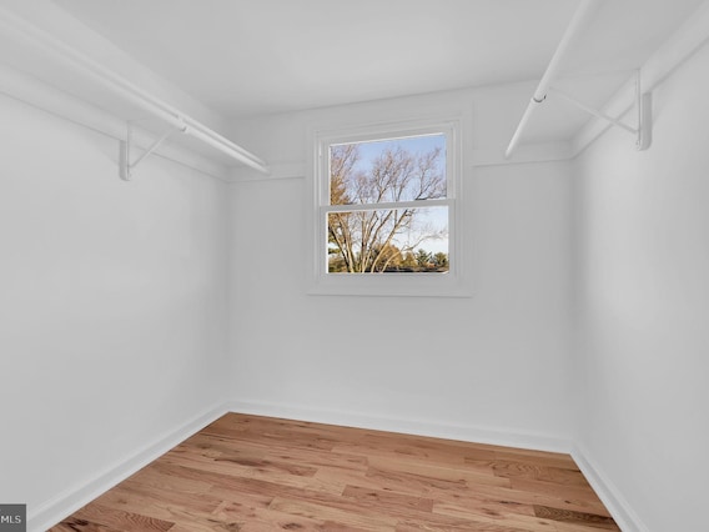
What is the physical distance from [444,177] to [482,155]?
0.28m

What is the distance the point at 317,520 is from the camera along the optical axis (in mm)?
1704

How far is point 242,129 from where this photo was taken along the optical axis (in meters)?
2.96

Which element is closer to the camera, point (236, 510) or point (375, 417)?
point (236, 510)

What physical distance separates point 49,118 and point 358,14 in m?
1.45

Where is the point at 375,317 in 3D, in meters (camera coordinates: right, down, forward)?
(0.14, 0.36, 2.68)

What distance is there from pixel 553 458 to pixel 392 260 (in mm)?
1532

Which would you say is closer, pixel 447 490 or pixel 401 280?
pixel 447 490

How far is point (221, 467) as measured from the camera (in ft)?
6.97

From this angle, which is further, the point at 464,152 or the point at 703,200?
the point at 464,152

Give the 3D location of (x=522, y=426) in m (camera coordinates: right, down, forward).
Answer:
(1.05, 1.01, 2.45)

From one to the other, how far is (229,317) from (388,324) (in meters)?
1.26

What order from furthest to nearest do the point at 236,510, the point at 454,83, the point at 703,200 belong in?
the point at 454,83 > the point at 236,510 > the point at 703,200

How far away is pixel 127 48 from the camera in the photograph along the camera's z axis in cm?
191

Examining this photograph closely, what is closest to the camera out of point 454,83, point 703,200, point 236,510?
point 703,200

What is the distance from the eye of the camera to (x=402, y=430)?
261 cm

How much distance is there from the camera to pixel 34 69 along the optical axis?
148 centimetres

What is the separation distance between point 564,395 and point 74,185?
2.92m

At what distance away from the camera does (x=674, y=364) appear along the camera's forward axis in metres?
1.37

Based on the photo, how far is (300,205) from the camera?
282cm

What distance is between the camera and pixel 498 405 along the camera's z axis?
248cm

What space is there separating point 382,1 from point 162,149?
1.47 m

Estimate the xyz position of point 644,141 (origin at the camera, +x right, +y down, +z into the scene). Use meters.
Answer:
(1.13, -0.49, 1.55)
